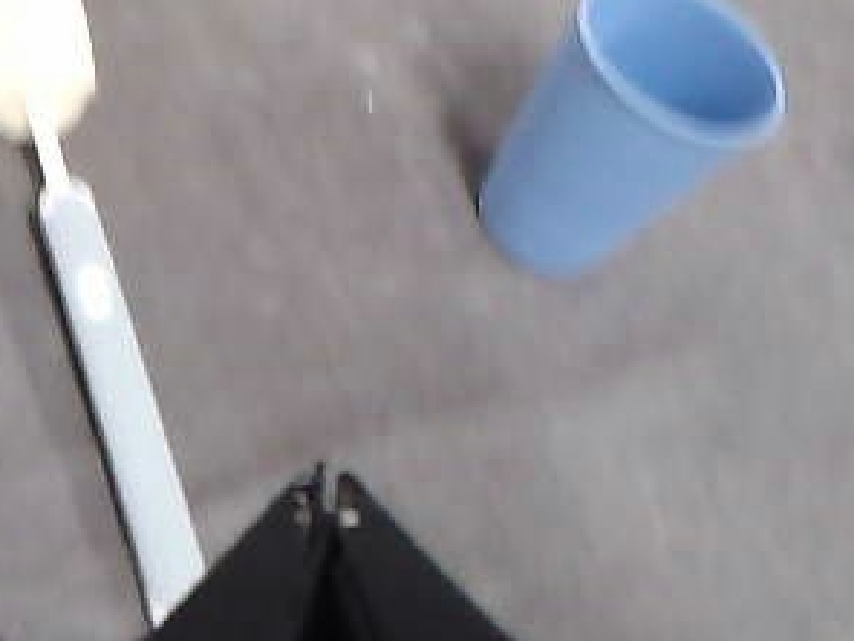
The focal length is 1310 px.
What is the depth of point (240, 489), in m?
0.424
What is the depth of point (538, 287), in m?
0.523
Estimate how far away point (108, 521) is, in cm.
40.1
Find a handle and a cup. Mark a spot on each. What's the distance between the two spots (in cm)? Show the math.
Handle: pixel (119, 394), depth ≈ 41.7 cm
Cup: pixel (581, 148), depth ≈ 46.1 cm
Offset in the image plane ≈ 17.6 cm
Depth offset = 46.1 − 41.7 = 4.4 cm
Distance = √(offset in the image plane² + depth offset²) = √(17.6² + 4.4²) = 18.1 cm
